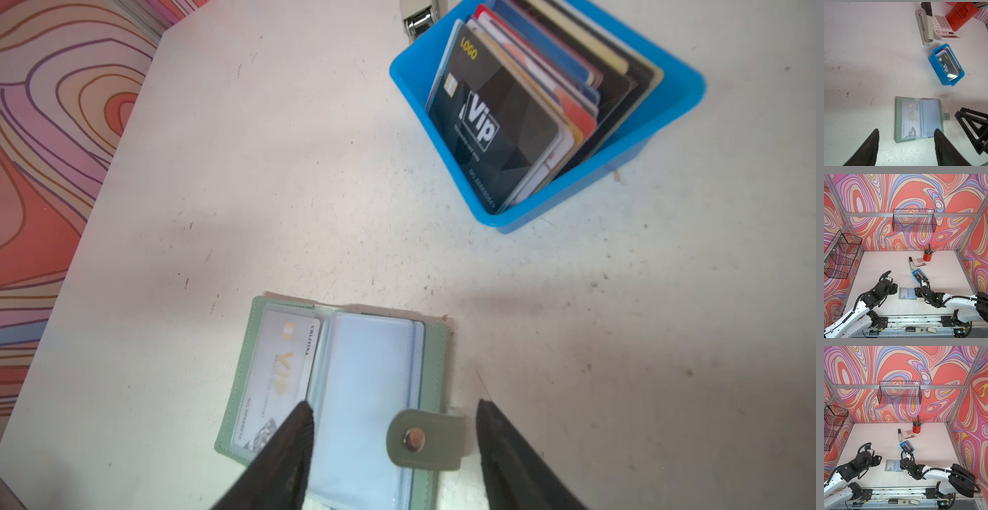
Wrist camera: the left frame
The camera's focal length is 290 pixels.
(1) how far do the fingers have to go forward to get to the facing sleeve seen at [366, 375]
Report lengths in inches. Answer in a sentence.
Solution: The approach-axis offset between the TCP and the facing sleeve seen at [366, 375] is 2.3 in.
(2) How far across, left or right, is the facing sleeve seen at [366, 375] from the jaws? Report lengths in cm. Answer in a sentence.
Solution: Taken left-right from the claw, the facing sleeve seen at [366, 375] is located 1.3 cm left.
